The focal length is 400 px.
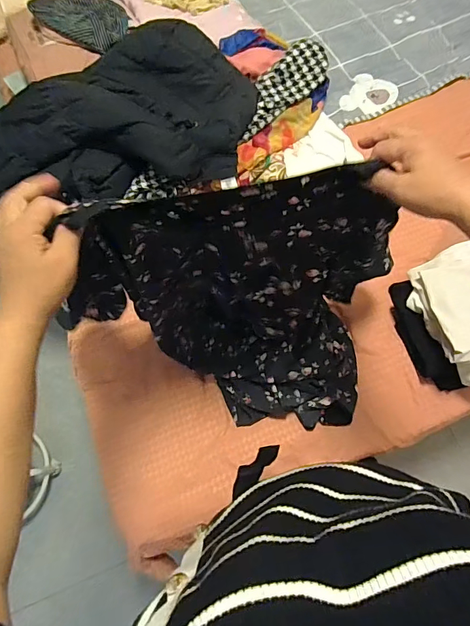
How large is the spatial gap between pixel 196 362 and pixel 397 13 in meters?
1.27

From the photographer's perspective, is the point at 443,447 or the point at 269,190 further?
the point at 443,447

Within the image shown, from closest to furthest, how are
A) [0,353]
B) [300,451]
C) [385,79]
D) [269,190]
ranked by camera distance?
[0,353] → [269,190] → [300,451] → [385,79]

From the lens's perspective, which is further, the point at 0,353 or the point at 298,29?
the point at 298,29

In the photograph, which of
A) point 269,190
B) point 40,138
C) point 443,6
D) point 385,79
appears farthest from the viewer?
point 443,6

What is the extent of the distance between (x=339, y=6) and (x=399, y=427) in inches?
50.21

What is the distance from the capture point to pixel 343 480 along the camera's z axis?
0.37m

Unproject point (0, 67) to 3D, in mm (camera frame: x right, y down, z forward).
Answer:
(-711, -746, 1178)

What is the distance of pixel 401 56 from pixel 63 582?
1907 mm

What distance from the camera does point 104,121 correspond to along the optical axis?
843mm

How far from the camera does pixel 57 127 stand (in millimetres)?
851

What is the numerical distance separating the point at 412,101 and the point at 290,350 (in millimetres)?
818

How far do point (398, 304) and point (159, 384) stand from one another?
0.53m

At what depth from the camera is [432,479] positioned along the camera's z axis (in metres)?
1.28

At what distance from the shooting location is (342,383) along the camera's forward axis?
80.9 centimetres

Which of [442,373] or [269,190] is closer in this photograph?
[269,190]

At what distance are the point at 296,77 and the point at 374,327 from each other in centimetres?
64.3

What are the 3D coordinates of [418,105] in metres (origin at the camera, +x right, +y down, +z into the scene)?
(0.507, -0.573, 1.068)

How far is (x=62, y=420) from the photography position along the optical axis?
53.89 inches

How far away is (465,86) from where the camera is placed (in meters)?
1.10

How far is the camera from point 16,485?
316mm

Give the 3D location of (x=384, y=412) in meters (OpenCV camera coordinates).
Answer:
(0.297, 0.195, 0.812)

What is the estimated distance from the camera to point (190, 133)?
87.8 cm
